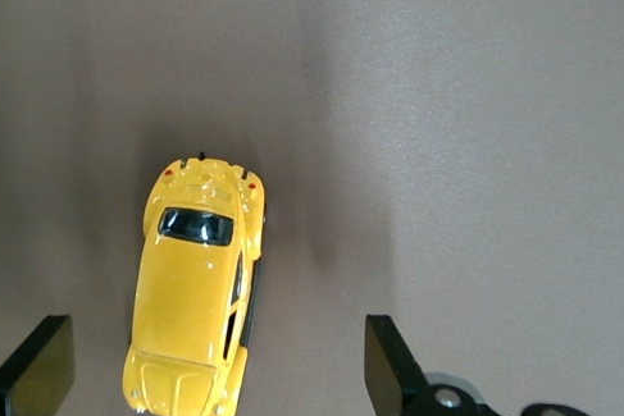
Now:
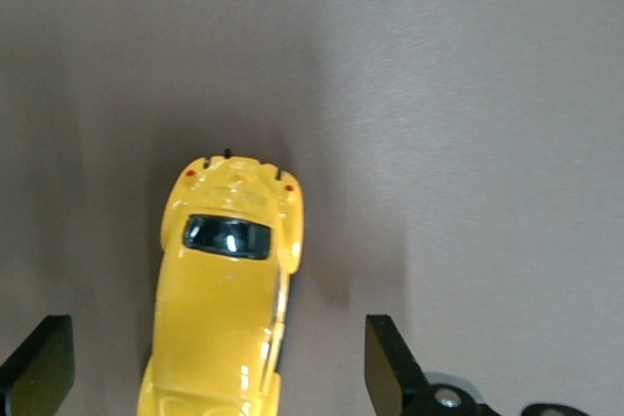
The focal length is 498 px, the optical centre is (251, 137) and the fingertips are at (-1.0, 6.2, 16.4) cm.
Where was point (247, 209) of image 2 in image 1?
[214, 203]
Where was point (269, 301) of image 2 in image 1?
[231, 282]
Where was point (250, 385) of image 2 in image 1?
[215, 354]
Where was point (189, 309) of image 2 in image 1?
[164, 288]
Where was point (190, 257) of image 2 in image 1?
[165, 244]
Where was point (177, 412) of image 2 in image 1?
[155, 376]
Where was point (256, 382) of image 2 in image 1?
[220, 351]
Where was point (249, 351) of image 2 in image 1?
[213, 325]
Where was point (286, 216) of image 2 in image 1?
[248, 210]
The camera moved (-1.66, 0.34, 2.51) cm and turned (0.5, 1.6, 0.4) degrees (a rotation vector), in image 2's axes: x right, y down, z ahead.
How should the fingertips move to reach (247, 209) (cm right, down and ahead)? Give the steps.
Match in image 1: (214, 203)
Lens distortion: small
Corrected for the turn = (214, 203) rotated by (-0.5, -1.6, -0.4) degrees = (200, 208)
Shift in x = 200 − 247 = -47 px
Pixels from centre = 200 − 251 = -51 px
Depth = (focal length × move right − pixels from centre × move ahead) ÷ shift = (498 × (-1.66) − (-51) × 2.51) ÷ (-47) = (-826.68 − (-128.01)) ÷ (-47) = -698.67 ÷ (-47) = 14.9 cm
Right of the camera = (x − centre x) × depth ÷ focal length = (247 − 251) × 14.9 ÷ 498 = -0.1 cm
Down from the camera = (y − centre y) × depth ÷ focal length = (209 − 137) × 14.9 ÷ 498 = 2.2 cm
Offset = (right, down, depth) − fingertips = (-0.1, 2.2, 14.9) − (-1.0, 6.2, 16.4) = (0.9, -4.0, -1.5) cm
Would closing now pinch that exact spot? no
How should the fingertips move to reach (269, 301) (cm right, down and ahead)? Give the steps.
Match in image 1: (231, 282)
Lens distortion: small
Corrected for the turn = (231, 282) rotated by (-0.5, -1.6, -0.4) degrees = (218, 287)
Shift in x = 218 − 269 = -51 px
Pixels from centre = 218 − 251 = -33 px
Depth = (focal length × move right − pixels from centre × move ahead) ÷ shift = (498 × (-1.66) − (-33) × 2.51) ÷ (-51) = (-826.68 − (-82.83)) ÷ (-51) = -743.85 ÷ (-51) = 14.6 cm
Right of the camera = (x − centre x) × depth ÷ focal length = (269 − 251) × 14.6 ÷ 498 = 0.5 cm
Down from the camera = (y − centre y) × depth ÷ focal length = (301 − 137) × 14.6 ÷ 498 = 4.8 cm
Offset = (right, down, depth) − fingertips = (0.5, 4.8, 14.6) − (-1.0, 6.2, 16.4) = (1.5, -1.4, -1.8) cm
Would closing now pinch that exact spot? maybe
